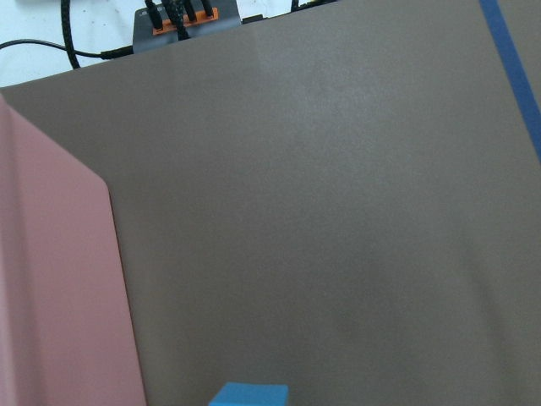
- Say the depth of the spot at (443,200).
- Around 8.3 in.
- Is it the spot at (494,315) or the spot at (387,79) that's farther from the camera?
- Probably the spot at (387,79).
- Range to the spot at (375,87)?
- That's 9.0 in.
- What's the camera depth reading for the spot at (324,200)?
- Maybe 8.5 in.
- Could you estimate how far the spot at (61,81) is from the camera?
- Maybe 9.7 in.
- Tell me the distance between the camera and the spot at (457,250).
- Looks like 8.0 in.
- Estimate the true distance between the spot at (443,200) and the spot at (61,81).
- That's roughly 9.5 in.
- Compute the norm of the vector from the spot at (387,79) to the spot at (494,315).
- Best guess: 5.5 in.
